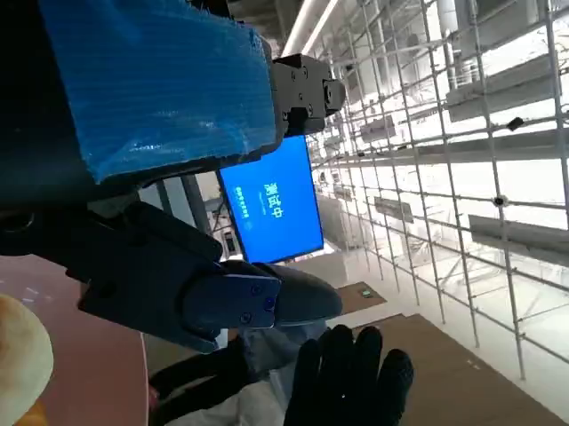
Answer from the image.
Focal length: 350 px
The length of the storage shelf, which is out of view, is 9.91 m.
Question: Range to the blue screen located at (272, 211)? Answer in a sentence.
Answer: That's 1.39 m.

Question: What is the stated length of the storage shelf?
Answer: 9.91 m

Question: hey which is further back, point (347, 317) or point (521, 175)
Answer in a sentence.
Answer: The more distant is point (347, 317).

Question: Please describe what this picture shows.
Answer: The picture shows a tilted indoor view past dark gripper parts, with a lit display showing Chinese characters, a white metal lattice, a black-gloved hand and a pale rounded object at the left edge.

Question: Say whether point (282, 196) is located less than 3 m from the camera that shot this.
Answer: Yep.

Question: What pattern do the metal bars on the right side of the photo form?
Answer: A grid

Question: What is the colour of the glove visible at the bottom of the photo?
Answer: Black

